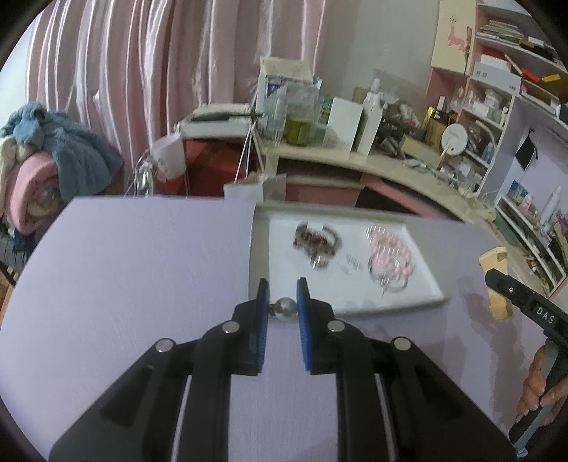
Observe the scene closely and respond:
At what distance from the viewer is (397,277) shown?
30.3 cm

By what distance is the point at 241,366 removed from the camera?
0.06 meters

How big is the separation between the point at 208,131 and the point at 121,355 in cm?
55.3

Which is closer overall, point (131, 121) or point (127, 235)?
point (127, 235)

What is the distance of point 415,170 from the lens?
2.551ft

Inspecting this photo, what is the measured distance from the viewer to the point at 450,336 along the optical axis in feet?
0.74

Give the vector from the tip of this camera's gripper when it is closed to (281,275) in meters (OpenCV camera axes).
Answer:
(-0.002, 0.021, 0.153)

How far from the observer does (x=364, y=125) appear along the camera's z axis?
2.292 ft

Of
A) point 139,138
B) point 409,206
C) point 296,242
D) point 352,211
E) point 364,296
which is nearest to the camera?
point 364,296

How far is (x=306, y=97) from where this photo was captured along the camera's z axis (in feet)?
2.05

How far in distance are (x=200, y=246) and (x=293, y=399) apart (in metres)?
0.23

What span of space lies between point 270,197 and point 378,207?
45.4 centimetres

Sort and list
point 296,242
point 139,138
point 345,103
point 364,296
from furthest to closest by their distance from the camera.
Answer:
point 139,138
point 345,103
point 296,242
point 364,296

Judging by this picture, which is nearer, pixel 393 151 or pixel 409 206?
pixel 409 206

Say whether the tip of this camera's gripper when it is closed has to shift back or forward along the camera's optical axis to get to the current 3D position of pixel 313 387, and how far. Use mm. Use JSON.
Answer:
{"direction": "forward", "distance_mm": 48}

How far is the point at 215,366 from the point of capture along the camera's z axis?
5.3cm

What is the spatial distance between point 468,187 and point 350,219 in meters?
0.81

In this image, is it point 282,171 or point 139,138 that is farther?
point 139,138

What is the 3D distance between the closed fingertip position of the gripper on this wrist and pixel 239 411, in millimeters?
141

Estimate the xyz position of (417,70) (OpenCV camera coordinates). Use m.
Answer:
(0.732, -0.882, 0.772)

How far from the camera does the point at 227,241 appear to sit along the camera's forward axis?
316 mm

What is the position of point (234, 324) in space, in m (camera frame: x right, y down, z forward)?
(-0.018, 0.034, 0.073)

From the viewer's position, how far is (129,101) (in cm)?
64.1

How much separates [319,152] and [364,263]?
0.48 m

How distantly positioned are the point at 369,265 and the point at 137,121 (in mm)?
1043

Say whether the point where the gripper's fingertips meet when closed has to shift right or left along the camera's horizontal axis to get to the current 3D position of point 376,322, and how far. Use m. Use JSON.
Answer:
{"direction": "right", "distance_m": 0.119}

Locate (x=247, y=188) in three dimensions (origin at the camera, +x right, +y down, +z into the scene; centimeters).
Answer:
(-10.2, -12.4, 60.3)
